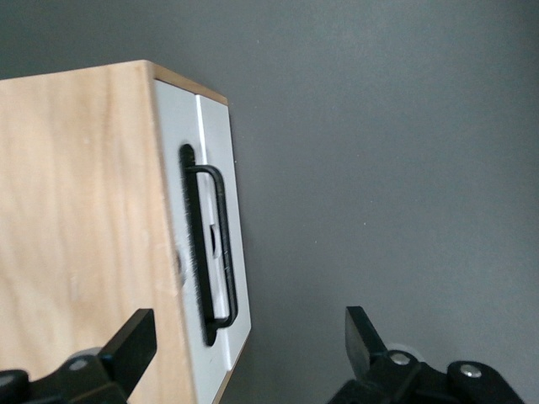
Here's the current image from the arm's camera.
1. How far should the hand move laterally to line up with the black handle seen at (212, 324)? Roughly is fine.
5 cm left
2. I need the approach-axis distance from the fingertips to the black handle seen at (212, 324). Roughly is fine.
16 cm
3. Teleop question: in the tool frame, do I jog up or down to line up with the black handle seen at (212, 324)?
down
